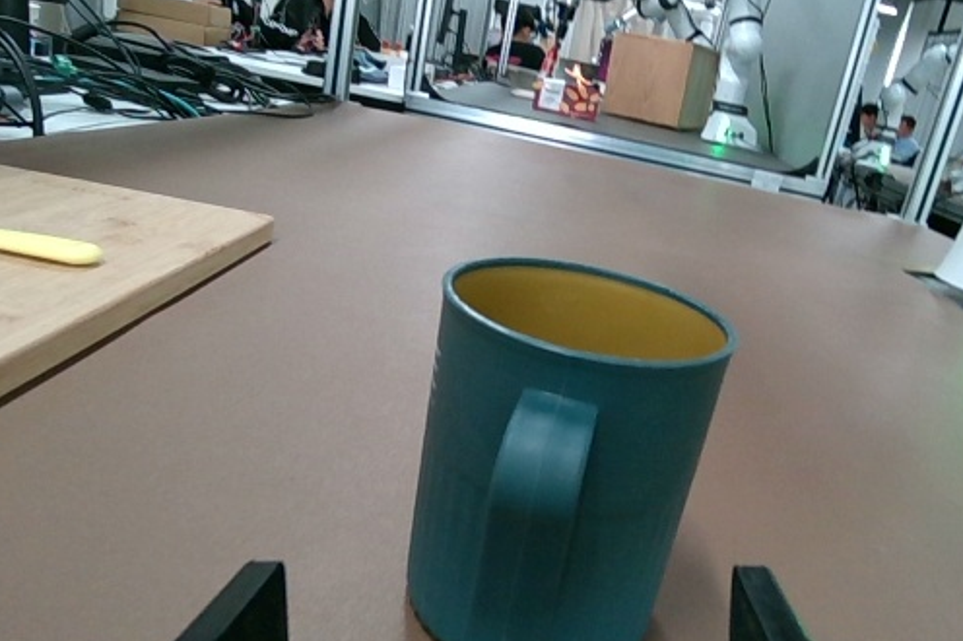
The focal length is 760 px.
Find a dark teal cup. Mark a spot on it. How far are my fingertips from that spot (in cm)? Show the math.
Where the fingertips would meet: pixel (512, 580), depth ≈ 16.4 cm
Dark teal cup: pixel (577, 373), depth ≈ 16.4 cm
Forward = object depth - fingertip depth = 16.4 - 16.4 = 0.0 cm
Right of the fingertips ≈ 1.4 cm
Down from the fingertips ≈ -4.5 cm
Total distance = √(forward² + right² + down²) = √(0.0² + 1.4² + (-4.5)²) = 4.7 cm
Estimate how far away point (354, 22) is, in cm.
142.5
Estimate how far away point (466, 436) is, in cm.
18.1
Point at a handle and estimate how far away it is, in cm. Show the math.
Position in the image: (538, 471)
Opposite edges: (485, 546), (563, 563)
Span in the image = √((563 - 485)² + (563 - 546)²) = 80 px
Real span ≈ 1.6 cm
Distance from the camera = focal length × real span / span in the image = 760 × 1.6 / 80 = 15.2 cm
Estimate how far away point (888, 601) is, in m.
0.259
